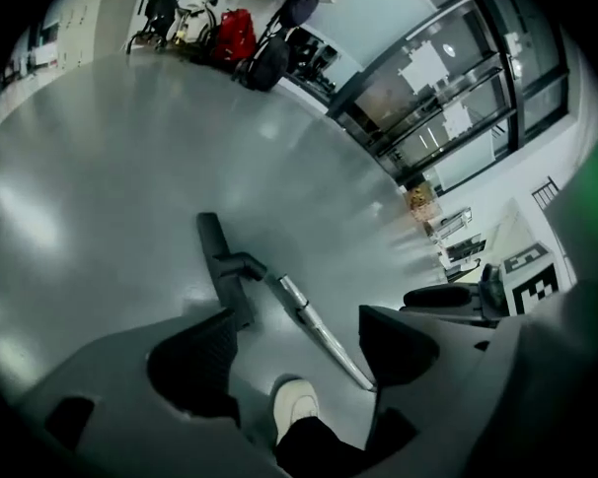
Find the distance between the silver metal vacuum wand @ (318,329) and the spot at pixel (260,304). I need it in centimetres. Reply in plain English. The distance is about 17 centimetres.
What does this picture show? A fisheye view from a gripper over a shiny grey floor, with a vacuum cleaner head and metal tube, a person's white shoe, and bags and glass doors in the background.
Say how much deeper the spot at pixel (389,110) sits than the spot at pixel (169,173). I need it in centimetres. Reply in plain English. Approximately 99 centimetres.
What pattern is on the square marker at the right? Black and white blocks
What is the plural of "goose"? Geese
What's the depth of the silver metal vacuum wand @ (318,329) in this frame, in centimetres? Reply in plain English. 35 centimetres or so.
